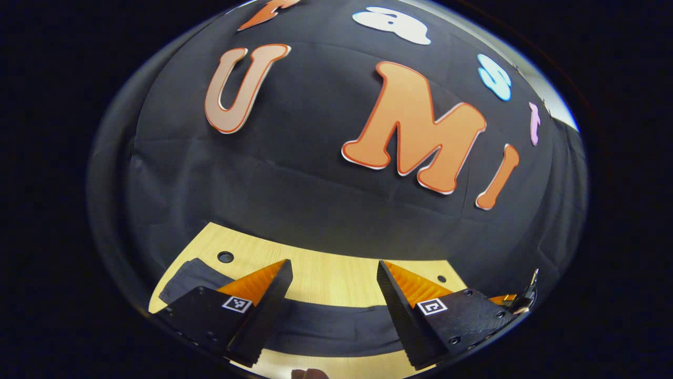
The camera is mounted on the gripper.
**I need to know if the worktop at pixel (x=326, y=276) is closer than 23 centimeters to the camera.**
no

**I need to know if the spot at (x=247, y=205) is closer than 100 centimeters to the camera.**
yes

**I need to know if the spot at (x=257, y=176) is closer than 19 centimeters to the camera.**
no

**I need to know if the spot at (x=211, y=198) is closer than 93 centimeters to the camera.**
yes

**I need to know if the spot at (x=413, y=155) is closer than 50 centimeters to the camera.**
yes

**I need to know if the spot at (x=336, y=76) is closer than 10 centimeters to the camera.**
no

